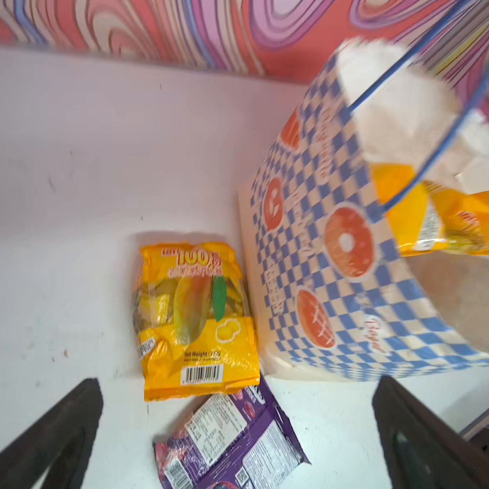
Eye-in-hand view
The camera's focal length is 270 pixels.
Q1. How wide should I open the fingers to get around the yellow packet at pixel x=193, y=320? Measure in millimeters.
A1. Around 133 mm

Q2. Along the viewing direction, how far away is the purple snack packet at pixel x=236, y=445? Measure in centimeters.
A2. Around 31.5 cm

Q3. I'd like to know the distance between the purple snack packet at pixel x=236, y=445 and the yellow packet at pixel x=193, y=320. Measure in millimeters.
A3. Around 147 mm

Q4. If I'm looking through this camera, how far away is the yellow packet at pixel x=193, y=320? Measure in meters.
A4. Around 0.307 m

